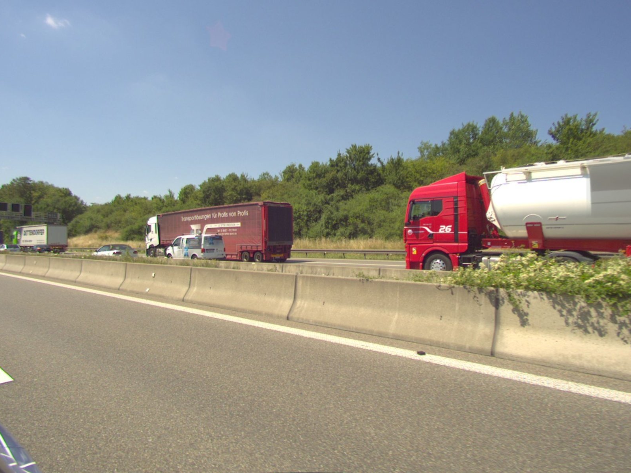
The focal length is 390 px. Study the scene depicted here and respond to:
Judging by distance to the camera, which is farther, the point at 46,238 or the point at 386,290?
the point at 46,238

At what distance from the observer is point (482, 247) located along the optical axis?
13347mm

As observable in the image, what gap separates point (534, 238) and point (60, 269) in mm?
17314

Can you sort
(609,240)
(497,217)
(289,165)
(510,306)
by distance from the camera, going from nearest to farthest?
(510,306)
(609,240)
(497,217)
(289,165)

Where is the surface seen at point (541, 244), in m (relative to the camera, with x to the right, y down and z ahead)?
(7.19, 0.24, 12.68)

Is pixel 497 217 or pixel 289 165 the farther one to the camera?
pixel 289 165

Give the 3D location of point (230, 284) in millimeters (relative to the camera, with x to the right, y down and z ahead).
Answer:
(-1848, 1020, 8500)

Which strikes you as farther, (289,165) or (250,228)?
(289,165)

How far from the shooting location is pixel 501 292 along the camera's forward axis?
5.00 metres

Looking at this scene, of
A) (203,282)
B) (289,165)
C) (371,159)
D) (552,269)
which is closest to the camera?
(552,269)

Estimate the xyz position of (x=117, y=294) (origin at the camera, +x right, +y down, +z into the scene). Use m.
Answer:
(-5.73, 1.62, 11.28)

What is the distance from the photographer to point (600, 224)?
451 inches

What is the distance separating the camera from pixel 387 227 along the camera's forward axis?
3924 cm

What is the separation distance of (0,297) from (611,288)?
532 inches

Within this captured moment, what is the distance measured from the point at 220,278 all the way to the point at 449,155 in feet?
175

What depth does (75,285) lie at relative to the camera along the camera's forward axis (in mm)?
13615

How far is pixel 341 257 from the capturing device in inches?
1348

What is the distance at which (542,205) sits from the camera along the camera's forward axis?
39.8 feet

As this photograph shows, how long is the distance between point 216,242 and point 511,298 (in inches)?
818

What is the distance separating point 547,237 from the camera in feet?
41.1

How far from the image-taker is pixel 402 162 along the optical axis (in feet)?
168

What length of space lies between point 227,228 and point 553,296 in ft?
83.9

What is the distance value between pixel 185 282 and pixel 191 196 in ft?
217
